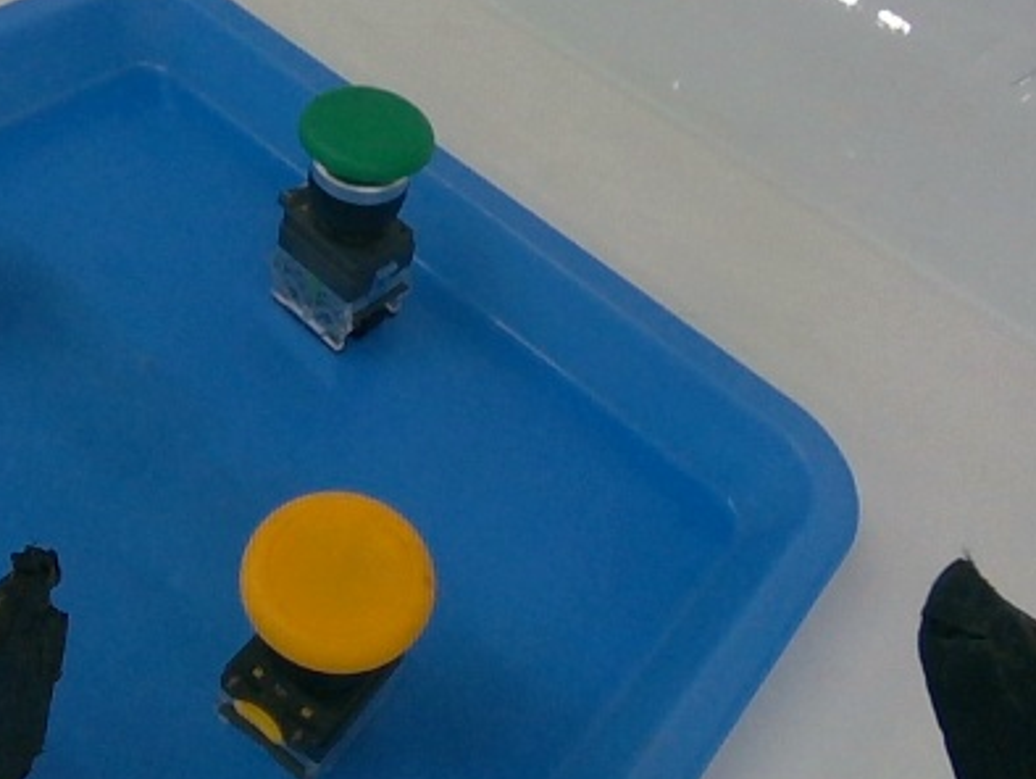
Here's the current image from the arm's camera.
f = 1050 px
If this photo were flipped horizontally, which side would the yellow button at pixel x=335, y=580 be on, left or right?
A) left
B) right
B)
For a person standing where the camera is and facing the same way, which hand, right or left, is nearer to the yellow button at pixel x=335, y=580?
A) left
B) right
A)
